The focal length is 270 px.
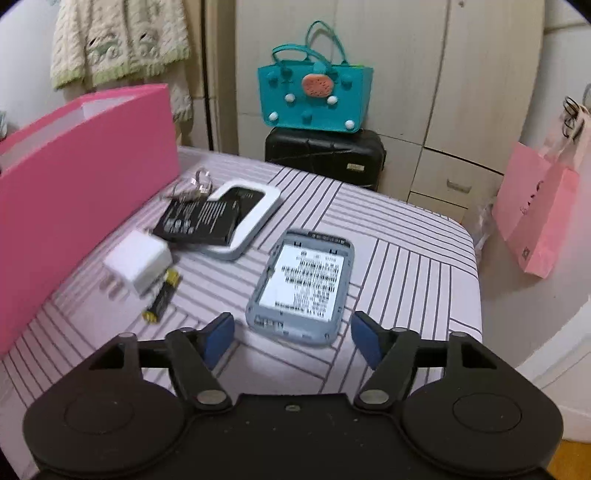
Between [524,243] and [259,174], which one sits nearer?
[259,174]

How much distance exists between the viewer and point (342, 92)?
66.2cm

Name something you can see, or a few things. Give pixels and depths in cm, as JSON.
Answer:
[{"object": "black battery", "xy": [199, 222], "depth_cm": 20.6}, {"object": "white plug", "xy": [138, 260], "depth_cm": 17.7}, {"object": "black suitcase", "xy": [325, 155], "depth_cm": 75.3}, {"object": "striped tabletop", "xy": [406, 266], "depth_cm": 21.8}, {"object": "teal bag", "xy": [314, 96], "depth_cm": 67.0}]

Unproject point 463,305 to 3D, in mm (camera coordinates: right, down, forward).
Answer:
(138, 40, 190)

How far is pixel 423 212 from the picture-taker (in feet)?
0.91

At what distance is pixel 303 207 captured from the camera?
26.6cm

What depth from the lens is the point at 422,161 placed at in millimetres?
878

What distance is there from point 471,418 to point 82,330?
22.2cm

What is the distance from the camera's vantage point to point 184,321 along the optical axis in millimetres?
170

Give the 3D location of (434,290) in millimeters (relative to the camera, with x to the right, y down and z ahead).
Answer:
(115, 27, 201)

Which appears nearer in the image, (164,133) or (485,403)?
(485,403)

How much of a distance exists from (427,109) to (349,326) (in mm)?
886

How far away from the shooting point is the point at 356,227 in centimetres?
24.9

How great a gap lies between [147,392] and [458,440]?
7.0 cm

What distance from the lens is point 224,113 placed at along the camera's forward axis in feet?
3.77

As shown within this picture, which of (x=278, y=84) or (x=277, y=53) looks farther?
(x=277, y=53)

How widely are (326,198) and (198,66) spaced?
114.1 cm

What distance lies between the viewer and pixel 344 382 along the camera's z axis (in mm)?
148
